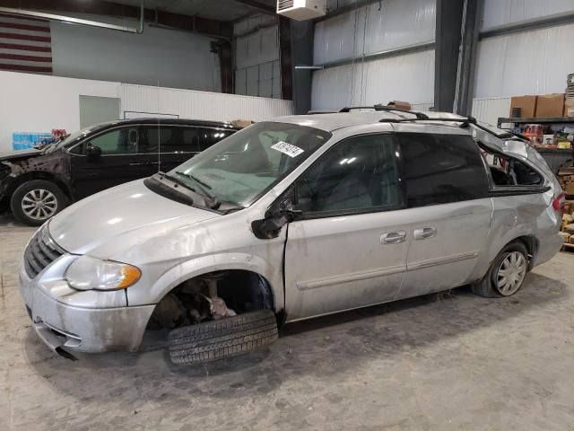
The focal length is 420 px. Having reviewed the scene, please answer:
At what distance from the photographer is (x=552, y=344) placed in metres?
2.91

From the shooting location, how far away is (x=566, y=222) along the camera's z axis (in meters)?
5.78

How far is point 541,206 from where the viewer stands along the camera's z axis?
3.54 metres

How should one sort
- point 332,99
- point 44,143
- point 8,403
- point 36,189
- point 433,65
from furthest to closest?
1. point 332,99
2. point 433,65
3. point 44,143
4. point 36,189
5. point 8,403

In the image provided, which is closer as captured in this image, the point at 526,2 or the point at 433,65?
the point at 526,2

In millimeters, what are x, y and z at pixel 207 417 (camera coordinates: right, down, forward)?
(-375, 950, 2004)

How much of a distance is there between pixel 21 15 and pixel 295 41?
23.0 feet

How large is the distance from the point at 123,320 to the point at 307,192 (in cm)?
118

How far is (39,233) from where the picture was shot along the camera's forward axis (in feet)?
8.52

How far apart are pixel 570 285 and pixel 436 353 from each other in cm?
230

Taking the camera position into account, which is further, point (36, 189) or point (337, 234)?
point (36, 189)

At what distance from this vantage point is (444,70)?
854cm

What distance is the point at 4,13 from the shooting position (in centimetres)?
1052

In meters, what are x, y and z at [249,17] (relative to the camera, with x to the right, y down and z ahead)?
(-1.22, -6.49, 13.94)

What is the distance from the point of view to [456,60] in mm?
8648

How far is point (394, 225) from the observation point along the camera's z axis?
269cm

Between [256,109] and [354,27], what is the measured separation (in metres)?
3.44

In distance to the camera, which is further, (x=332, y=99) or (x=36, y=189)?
(x=332, y=99)

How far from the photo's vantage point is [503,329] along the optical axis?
3.08 meters

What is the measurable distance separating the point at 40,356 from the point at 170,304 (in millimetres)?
819

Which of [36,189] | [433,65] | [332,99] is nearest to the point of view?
[36,189]

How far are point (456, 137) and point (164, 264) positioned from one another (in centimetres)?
231

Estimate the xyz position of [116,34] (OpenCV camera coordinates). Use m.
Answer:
(-5.13, -5.42, 12.74)
